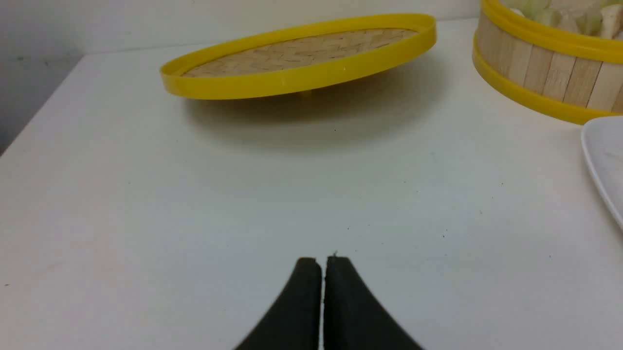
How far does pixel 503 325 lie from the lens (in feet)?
0.80

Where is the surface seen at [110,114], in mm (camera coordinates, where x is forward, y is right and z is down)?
(450, -207, -67)

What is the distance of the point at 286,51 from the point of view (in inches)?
20.05

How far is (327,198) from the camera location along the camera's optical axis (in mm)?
330

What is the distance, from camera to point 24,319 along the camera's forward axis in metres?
0.27

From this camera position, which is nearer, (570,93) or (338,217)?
(338,217)

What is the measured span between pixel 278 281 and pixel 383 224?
83 millimetres

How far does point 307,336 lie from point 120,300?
0.770 ft

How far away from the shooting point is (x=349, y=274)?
0.10 metres

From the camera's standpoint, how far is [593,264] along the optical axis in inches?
10.60

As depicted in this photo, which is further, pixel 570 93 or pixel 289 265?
pixel 570 93

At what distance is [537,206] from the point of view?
30.8cm

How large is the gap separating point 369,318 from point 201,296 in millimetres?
210

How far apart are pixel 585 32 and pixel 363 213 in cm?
29.0

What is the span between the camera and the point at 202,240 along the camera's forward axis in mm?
307

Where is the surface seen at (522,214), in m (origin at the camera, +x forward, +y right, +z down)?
(0.304, 0.143, 0.023)

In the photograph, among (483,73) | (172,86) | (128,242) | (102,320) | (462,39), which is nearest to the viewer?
(102,320)
